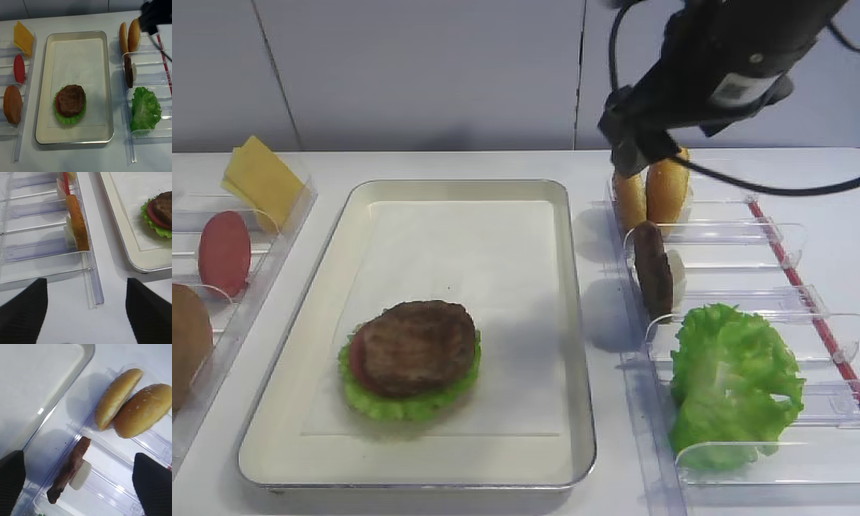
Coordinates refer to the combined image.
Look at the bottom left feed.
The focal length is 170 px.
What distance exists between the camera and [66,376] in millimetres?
284

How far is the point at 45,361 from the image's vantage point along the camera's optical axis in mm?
279

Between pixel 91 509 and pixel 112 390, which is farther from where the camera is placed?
pixel 91 509

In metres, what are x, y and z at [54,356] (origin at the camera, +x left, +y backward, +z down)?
(0.051, -0.282, -0.119)

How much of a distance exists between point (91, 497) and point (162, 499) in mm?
214

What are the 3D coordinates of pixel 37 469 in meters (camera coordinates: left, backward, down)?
(0.075, -0.272, 0.062)

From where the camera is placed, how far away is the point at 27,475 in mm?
269

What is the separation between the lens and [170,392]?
21.5 centimetres

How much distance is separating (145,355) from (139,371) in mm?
120

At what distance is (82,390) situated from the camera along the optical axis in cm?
29.0

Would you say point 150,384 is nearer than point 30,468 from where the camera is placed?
No

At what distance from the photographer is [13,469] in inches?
3.99

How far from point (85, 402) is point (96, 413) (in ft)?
0.237

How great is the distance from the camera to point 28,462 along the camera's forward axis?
27.0 cm

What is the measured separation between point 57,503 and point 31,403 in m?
0.161

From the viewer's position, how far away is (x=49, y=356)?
0.922 feet

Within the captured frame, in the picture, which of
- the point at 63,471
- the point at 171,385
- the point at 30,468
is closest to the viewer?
the point at 63,471

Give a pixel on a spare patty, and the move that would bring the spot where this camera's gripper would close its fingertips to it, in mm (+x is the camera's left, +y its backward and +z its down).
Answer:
(70, 469), offset (14, -69, 22)
